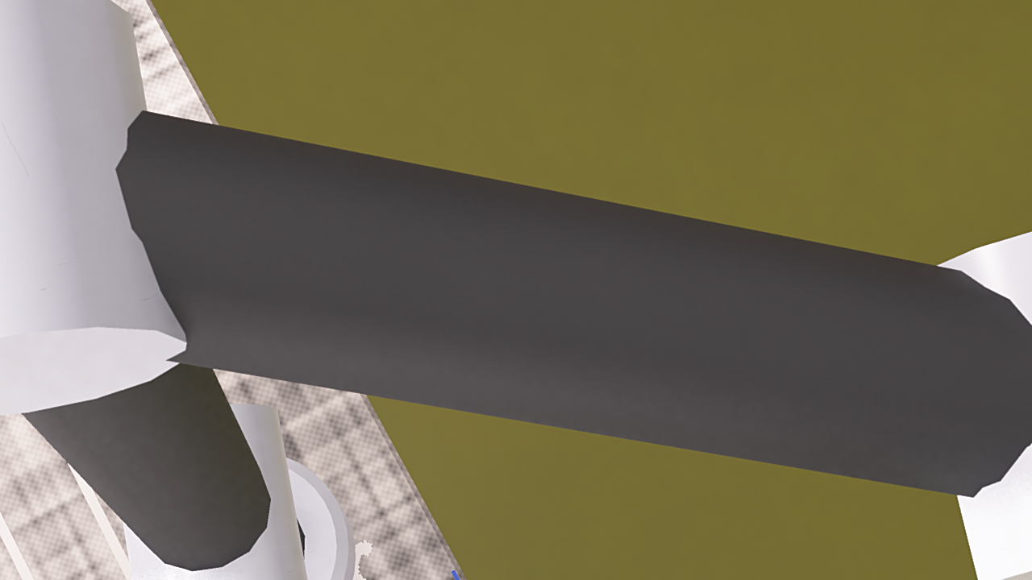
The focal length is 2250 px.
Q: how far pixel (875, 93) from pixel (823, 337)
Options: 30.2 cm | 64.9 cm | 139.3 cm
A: 139.3 cm
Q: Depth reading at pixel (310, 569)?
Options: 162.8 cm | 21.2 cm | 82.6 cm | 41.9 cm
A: 82.6 cm
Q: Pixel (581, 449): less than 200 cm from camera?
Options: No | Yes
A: Yes
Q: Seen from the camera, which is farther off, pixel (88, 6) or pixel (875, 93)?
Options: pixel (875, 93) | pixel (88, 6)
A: pixel (875, 93)
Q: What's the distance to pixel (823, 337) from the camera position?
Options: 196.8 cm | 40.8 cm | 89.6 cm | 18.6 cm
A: 40.8 cm
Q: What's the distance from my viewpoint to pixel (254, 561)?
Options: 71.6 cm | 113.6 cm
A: 71.6 cm
